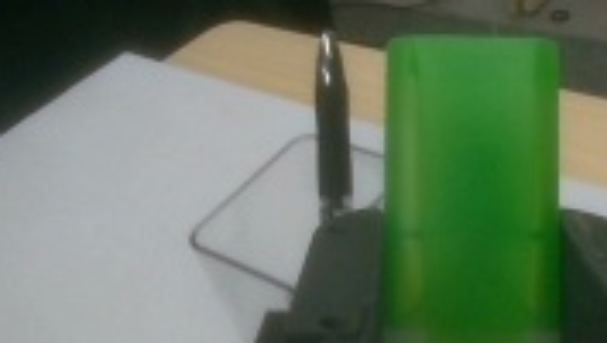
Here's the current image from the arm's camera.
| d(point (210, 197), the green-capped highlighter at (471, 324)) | 13.9 inches |
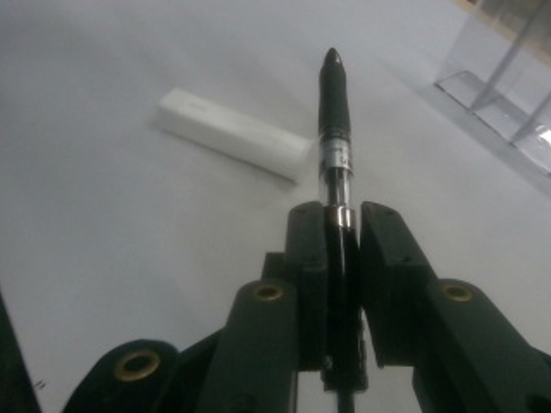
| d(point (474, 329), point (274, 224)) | 5.8 inches |
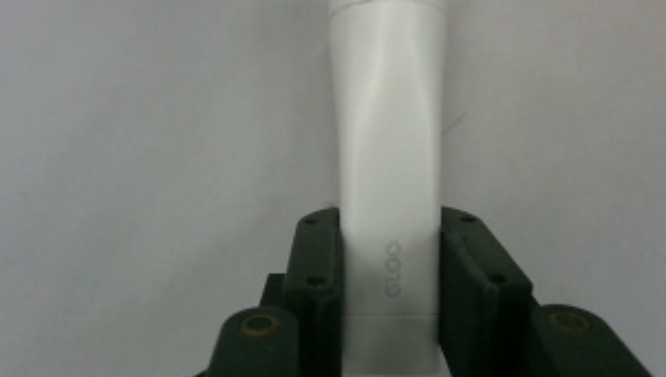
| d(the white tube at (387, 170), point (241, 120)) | 2.3 inches |
